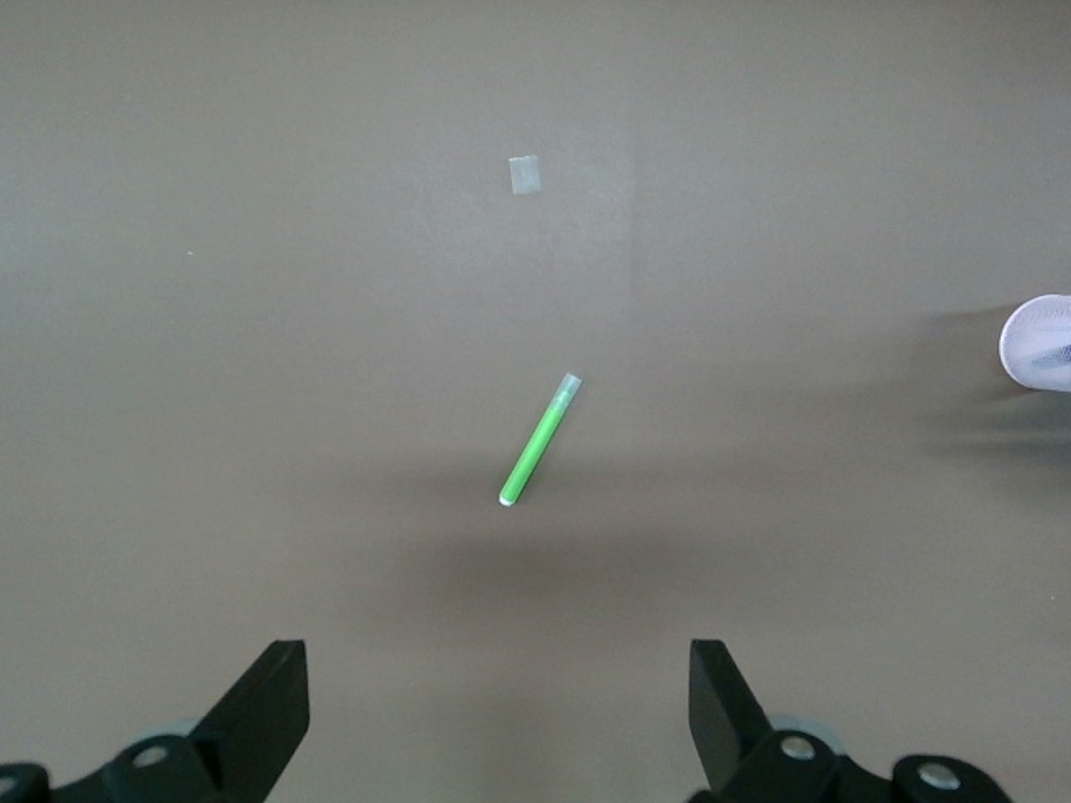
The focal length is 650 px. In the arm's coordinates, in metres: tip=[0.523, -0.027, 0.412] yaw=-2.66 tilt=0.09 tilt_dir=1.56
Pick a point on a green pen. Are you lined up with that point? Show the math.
Green pen: at (544, 430)
Where the gripper would land: (549, 399)
Offset right in the image ≈ -0.005 m
Offset up in the image ≈ -0.028 m
Image right, in the arm's axes = (cos(yaw), sin(yaw)) = (cos(-2.66), sin(-2.66)) = (-0.886, -0.463)
Image up, in the arm's axes = (-sin(yaw), cos(yaw)) = (0.463, -0.886)
Move = offset right * image right + offset up * image up = -0.005 * (-0.886, -0.463) + (-0.028) * (0.463, -0.886) = (-0.009, 0.027) m
New position = tip + move = (0.523, -0.027) + (-0.009, 0.027) = (0.514, 0.000) m
Distance to move = sqrt((-0.009)^2 + 0.027^2) = 0.028 m
Lined up (within 0.02 m)? 0.028 >= 0.02, so no
